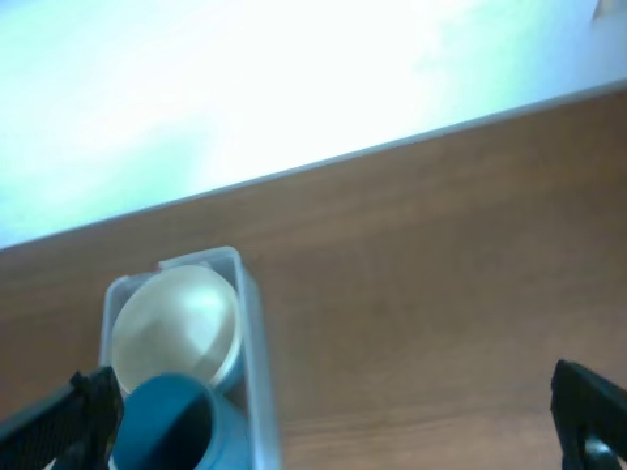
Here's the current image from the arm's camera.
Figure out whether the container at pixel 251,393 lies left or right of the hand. left
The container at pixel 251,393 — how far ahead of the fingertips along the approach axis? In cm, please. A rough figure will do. 26
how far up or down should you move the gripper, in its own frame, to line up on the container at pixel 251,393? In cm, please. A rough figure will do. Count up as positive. -26
